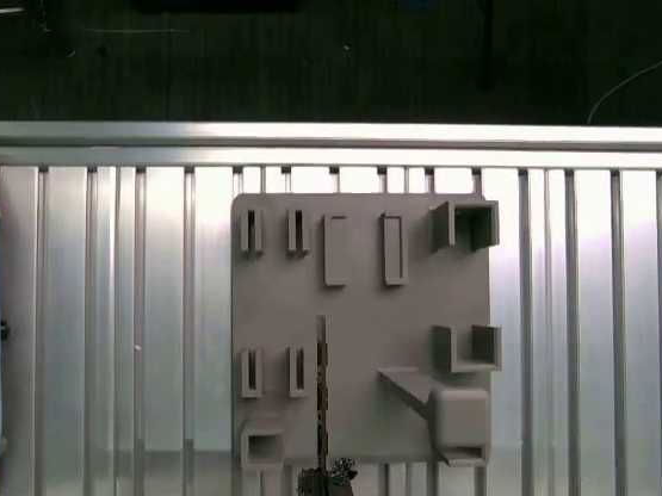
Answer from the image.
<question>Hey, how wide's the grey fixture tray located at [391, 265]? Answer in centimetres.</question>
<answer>approximately 20.1 centimetres</answer>
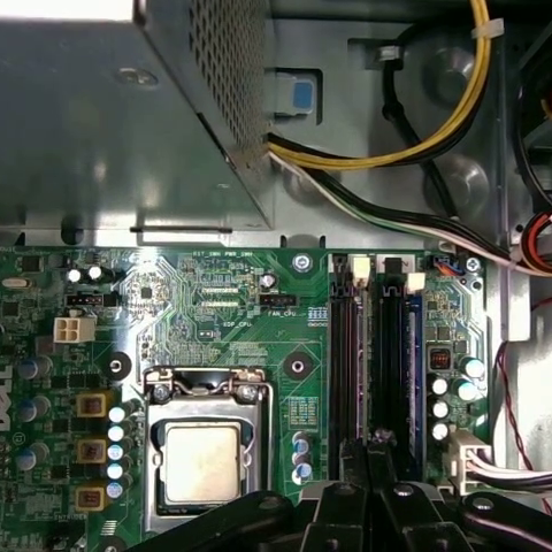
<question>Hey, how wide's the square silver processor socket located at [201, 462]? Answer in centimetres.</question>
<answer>approximately 3.1 centimetres</answer>
